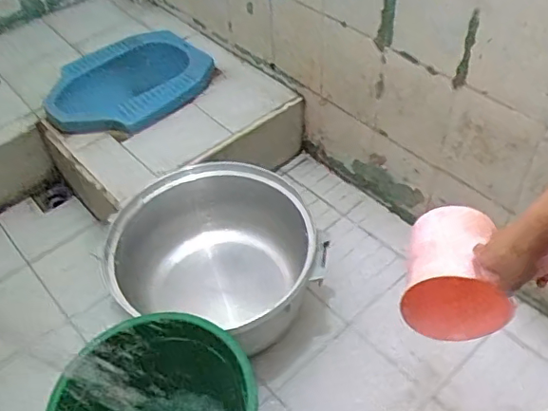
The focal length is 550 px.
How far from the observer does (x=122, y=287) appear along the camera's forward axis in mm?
1363

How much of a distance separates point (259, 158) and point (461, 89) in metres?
0.674

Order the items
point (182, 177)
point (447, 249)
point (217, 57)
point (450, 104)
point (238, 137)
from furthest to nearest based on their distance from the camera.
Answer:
point (217, 57), point (238, 137), point (182, 177), point (450, 104), point (447, 249)

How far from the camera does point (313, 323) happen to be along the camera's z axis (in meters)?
1.330

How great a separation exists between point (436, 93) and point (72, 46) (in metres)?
1.325

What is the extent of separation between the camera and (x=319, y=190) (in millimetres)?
1680

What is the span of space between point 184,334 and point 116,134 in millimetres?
711

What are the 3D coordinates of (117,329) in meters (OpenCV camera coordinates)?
(-0.288, 0.228, 1.001)

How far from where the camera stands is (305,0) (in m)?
1.420

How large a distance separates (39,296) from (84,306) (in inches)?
5.55

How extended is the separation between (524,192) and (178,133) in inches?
37.69

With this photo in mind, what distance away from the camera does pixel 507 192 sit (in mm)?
1220

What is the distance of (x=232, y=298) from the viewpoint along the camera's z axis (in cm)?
145.8

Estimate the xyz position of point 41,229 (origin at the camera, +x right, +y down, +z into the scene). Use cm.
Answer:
(-69.2, 7.1, 162.2)

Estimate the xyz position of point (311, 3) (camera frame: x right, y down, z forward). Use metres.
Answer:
(0.097, -0.530, 1.429)

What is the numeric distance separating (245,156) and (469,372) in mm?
848

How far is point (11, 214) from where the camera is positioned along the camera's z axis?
1.710 m

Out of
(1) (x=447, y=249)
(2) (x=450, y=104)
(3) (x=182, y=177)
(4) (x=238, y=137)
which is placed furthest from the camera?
(4) (x=238, y=137)

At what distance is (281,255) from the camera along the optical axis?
59.84 inches

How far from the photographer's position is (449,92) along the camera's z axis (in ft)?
3.993

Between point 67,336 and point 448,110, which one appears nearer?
point 448,110

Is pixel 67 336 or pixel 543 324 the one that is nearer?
pixel 543 324

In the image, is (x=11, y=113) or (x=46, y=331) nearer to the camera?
(x=46, y=331)
